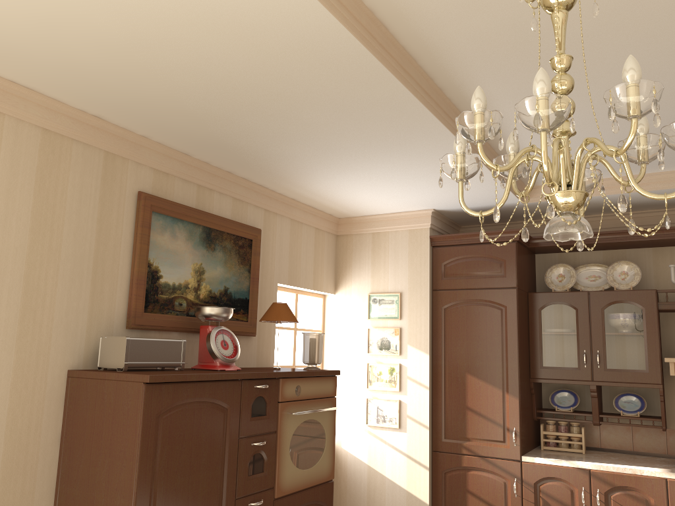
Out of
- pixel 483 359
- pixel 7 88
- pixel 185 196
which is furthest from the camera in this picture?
pixel 483 359

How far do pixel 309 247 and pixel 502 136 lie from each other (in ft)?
5.67

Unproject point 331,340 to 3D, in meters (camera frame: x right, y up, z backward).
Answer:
(-0.05, -0.68, -4.53)

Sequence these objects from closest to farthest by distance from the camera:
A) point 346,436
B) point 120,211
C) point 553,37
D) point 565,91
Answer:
1. point 565,91
2. point 553,37
3. point 120,211
4. point 346,436

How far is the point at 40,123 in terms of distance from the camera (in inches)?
98.3

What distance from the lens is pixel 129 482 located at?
7.41 ft

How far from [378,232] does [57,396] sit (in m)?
2.61

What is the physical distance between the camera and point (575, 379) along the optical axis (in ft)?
12.9

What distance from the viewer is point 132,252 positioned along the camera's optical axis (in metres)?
2.88

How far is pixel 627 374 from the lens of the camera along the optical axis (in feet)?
12.4

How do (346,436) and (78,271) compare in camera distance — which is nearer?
(78,271)

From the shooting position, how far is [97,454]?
2371 mm

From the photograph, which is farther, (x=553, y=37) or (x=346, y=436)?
(x=346, y=436)

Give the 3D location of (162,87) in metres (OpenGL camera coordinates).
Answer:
(-0.71, 0.67, -2.38)

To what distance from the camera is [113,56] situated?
84.0 inches

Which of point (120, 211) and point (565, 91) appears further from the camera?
point (120, 211)

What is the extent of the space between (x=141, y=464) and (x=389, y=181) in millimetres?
2120

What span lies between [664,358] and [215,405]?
305 centimetres

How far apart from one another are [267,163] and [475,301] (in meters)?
1.76

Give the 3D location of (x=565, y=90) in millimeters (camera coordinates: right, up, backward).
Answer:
(498, 355, -1277)

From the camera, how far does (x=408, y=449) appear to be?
4.08 meters

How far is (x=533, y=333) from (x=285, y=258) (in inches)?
71.4

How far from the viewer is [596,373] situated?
3.86 metres
